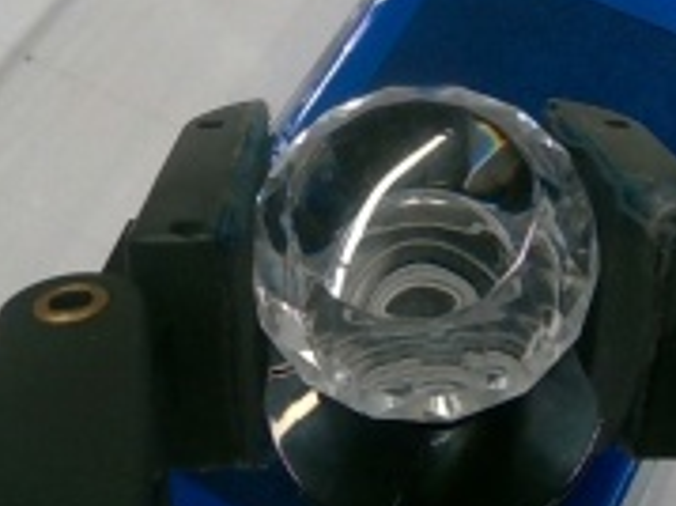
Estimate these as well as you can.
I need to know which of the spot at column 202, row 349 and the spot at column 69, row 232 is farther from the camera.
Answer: spot at column 69, row 232
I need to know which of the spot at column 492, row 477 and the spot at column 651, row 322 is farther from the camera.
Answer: spot at column 492, row 477
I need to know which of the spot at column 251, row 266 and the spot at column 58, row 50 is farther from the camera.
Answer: spot at column 58, row 50
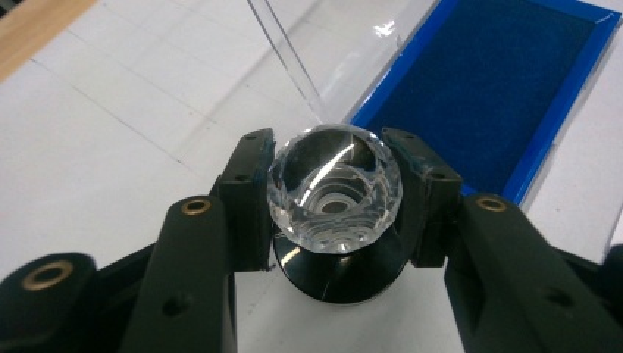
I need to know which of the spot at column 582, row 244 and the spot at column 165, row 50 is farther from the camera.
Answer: spot at column 165, row 50
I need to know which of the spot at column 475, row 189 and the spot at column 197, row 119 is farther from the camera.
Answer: spot at column 197, row 119
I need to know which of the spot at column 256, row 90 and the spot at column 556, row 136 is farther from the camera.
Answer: spot at column 256, row 90
